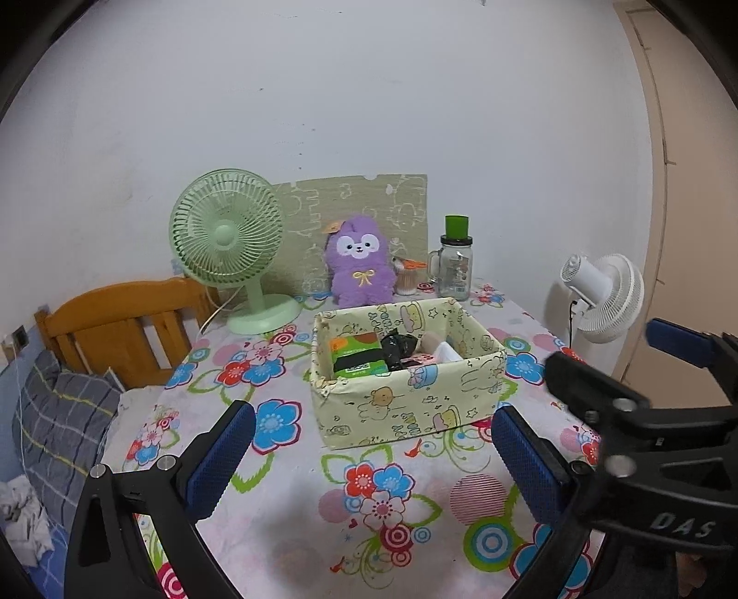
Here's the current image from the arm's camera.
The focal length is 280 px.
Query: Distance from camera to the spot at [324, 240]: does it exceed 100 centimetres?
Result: No
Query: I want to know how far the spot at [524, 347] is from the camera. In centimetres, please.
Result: 44.0 centimetres
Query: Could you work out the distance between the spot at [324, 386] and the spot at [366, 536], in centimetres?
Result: 14.4 centimetres
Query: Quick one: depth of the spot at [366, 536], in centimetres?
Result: 19.8 centimetres
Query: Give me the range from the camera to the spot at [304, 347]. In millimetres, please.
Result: 489 millimetres
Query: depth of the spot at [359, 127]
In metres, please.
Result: 0.554 metres
